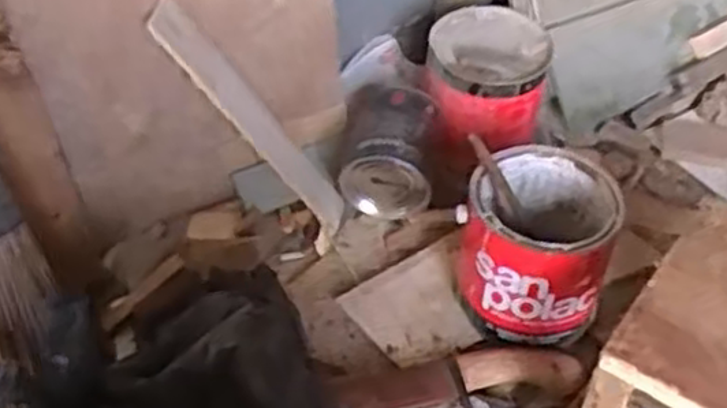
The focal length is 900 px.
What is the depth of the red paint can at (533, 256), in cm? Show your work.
Edges: (538, 144), (538, 345)
True span ≈ 21.4 cm
Apparent span = 345 - 144 = 201 px
Depth = focal length · true span / apparent span = 900 · 21.4 / 201 = 95.8 cm
